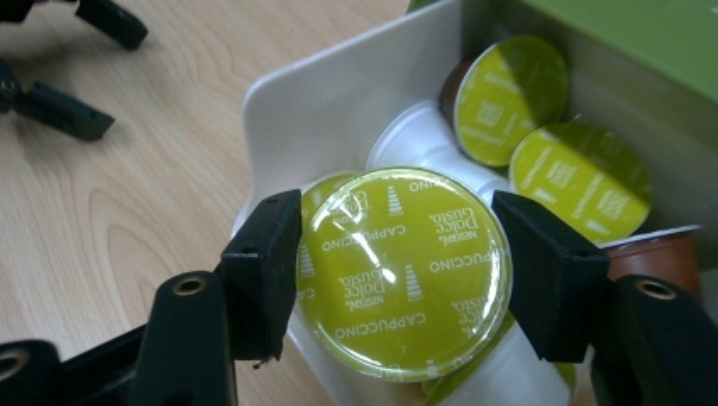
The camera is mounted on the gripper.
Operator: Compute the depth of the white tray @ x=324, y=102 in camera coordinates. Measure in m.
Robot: Estimated at 0.127 meters.
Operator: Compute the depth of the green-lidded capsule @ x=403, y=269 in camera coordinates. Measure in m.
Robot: Estimated at 0.076 meters.
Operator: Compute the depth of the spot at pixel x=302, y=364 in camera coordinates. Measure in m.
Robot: Estimated at 0.167 meters.
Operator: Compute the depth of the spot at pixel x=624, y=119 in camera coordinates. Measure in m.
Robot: Estimated at 0.148 meters.
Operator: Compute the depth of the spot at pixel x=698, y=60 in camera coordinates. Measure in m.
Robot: Estimated at 0.109 meters.
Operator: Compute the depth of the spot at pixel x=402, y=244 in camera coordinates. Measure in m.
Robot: Estimated at 0.078 meters.
